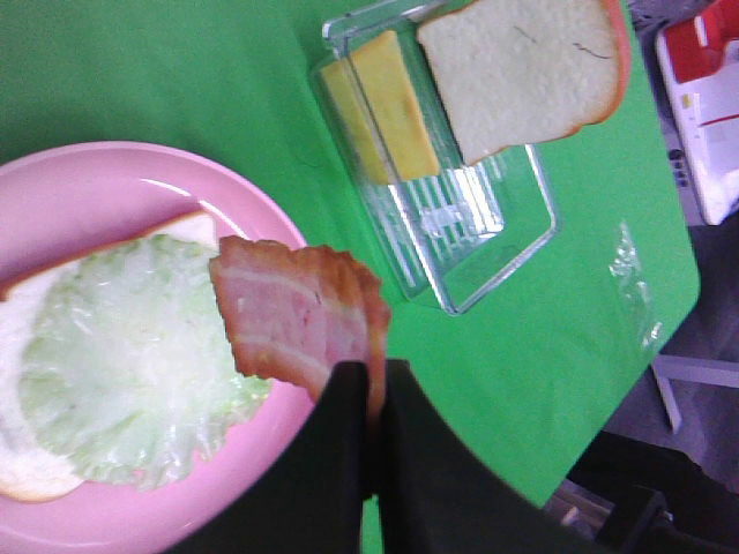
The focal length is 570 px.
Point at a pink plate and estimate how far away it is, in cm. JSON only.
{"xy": [117, 173], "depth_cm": 28.0}
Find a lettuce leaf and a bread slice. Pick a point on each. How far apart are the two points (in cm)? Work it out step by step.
Lettuce leaf: at (126, 345), depth ≈ 26.5 cm
Bread slice: at (23, 336), depth ≈ 24.4 cm
Gap in the image plane ≈ 3.5 cm
Depth gap = 26.5 − 24.4 = 2.1 cm
Straight-line distance = √(gap in the image plane² + depth gap²) = √(3.5² + 2.1²) = 4.1 cm
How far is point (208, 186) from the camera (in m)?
0.307
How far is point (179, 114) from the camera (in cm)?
31.8
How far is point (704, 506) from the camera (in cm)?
122.2
